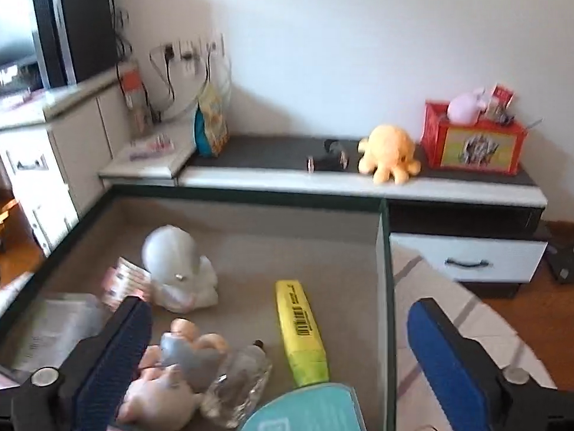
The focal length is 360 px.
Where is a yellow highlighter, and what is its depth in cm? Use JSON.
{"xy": [302, 333], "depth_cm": 24.5}
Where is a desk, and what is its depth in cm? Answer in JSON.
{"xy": [49, 132], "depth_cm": 89.8}
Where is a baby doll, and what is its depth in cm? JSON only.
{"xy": [172, 374], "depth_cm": 18.5}
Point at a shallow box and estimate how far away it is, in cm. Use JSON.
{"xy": [383, 275], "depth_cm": 25.7}
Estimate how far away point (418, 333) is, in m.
0.100
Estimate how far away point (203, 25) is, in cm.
118.7
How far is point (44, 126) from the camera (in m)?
0.885
